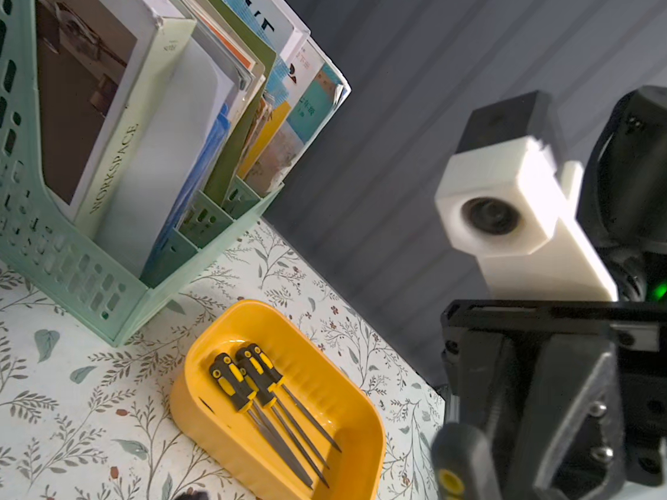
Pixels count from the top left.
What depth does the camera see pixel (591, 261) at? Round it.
Around 0.15 m.
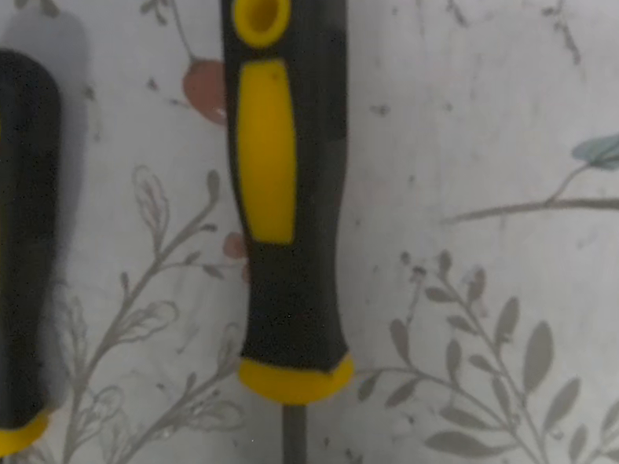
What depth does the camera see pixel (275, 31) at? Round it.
Around 0.07 m.
